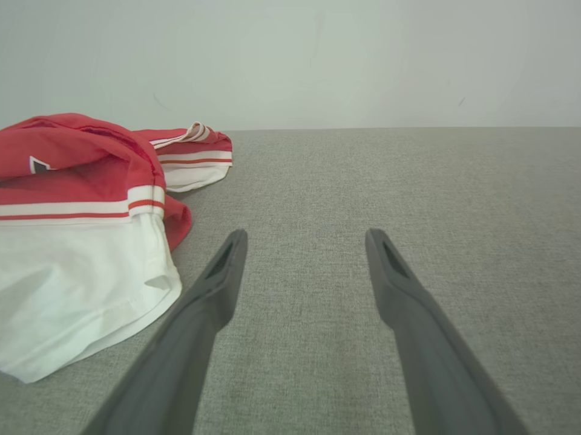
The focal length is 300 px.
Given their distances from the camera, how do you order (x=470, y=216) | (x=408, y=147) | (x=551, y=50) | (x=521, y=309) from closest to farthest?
(x=521, y=309) → (x=470, y=216) → (x=408, y=147) → (x=551, y=50)

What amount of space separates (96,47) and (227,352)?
25.09 inches

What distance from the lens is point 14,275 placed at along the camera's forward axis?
166 millimetres

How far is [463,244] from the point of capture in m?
0.213

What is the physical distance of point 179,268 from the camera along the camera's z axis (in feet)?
0.731

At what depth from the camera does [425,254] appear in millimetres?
209

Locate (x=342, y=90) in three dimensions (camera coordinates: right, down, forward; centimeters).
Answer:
(10.2, -24.4, 56.6)

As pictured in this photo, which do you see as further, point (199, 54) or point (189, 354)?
point (199, 54)

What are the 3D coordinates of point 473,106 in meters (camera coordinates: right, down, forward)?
(0.361, -0.221, 0.559)

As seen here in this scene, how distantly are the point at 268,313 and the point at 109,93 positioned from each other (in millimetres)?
620

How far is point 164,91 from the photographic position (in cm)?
58.8

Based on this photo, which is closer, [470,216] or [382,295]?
[382,295]

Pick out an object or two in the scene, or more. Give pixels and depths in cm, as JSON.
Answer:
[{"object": "garment", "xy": [49, 241], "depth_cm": 19.5}]

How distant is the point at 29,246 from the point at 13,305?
0.039 meters

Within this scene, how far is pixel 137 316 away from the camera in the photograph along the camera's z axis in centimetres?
18.8

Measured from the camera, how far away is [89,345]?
0.181 meters

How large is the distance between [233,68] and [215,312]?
574mm

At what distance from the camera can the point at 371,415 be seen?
14.3 centimetres
